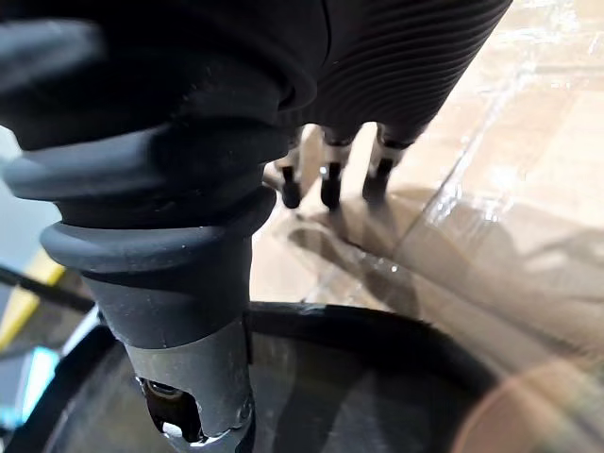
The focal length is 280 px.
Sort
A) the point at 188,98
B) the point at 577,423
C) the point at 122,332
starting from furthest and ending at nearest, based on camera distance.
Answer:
1. the point at 577,423
2. the point at 122,332
3. the point at 188,98

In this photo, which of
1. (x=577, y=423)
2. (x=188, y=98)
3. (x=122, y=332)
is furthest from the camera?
(x=577, y=423)

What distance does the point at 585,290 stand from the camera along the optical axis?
0.117 meters

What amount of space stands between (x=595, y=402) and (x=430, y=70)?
0.428 ft

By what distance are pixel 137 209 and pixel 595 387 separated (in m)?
0.161

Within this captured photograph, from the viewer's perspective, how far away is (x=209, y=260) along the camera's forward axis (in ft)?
0.210

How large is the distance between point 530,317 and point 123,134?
16.2 centimetres

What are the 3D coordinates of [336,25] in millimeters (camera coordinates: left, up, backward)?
(-9, 44, -60)

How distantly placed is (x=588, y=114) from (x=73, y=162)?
21.9 centimetres

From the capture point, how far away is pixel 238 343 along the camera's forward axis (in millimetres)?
86

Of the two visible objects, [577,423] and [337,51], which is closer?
[337,51]

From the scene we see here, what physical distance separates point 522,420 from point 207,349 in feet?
0.412

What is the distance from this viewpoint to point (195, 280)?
0.215 feet

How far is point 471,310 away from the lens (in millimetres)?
137

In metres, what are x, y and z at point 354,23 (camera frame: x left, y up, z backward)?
(-0.013, 0.046, -0.062)

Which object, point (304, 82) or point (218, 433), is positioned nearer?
point (304, 82)

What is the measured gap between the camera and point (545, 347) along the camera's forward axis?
11.7cm

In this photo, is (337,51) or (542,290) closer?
(337,51)

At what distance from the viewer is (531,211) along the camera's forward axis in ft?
0.467

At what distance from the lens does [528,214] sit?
14.2 cm

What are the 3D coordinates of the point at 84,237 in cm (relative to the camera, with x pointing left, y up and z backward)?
(4.4, 0.0, -6.0)

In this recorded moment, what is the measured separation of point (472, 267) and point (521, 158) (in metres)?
0.068

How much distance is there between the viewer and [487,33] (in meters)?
0.072
